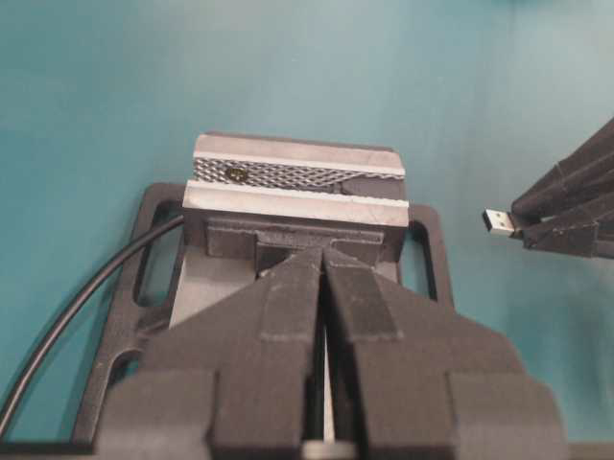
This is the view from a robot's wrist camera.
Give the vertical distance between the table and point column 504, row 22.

approximately 0.0in

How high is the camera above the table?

approximately 10.0in

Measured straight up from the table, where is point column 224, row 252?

approximately 1.3in

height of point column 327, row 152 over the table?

approximately 2.2in

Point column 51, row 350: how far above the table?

approximately 0.0in

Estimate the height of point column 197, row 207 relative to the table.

approximately 2.2in

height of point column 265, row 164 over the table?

approximately 2.1in

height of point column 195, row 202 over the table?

approximately 2.2in

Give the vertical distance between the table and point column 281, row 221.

approximately 2.0in

